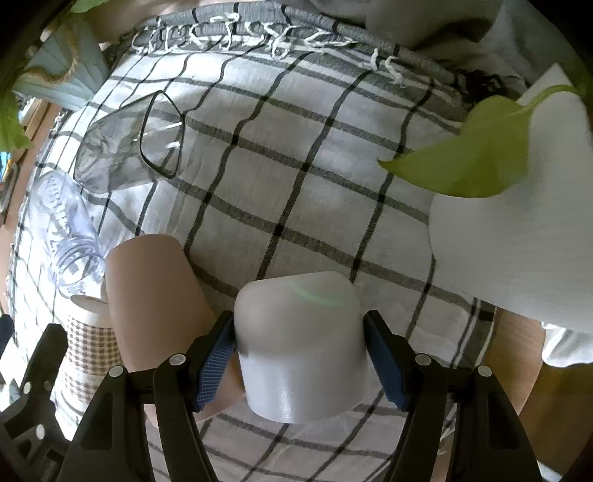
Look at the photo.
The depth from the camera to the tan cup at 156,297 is 9.9 cm.
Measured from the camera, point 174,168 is 16.2 cm away.
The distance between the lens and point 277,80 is 16.9 cm.
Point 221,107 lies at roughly 16.6 cm from the camera.
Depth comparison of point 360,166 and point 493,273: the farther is point 360,166.
